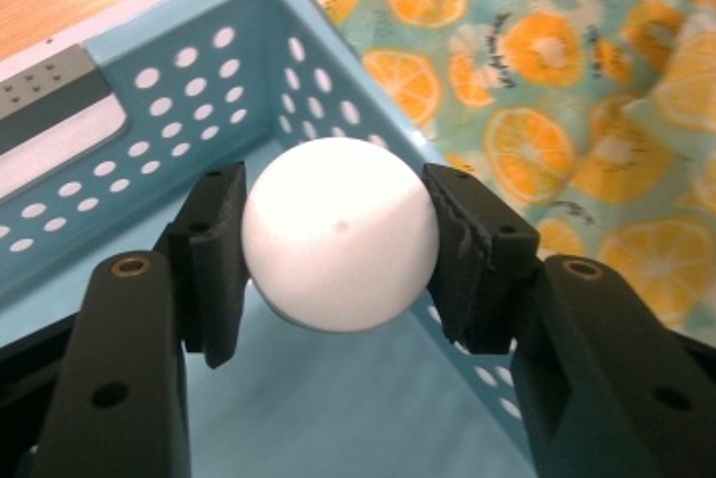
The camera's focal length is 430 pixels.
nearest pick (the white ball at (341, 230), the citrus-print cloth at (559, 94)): the white ball
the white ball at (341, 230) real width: 3.8 cm
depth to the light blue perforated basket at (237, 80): 17.2 cm
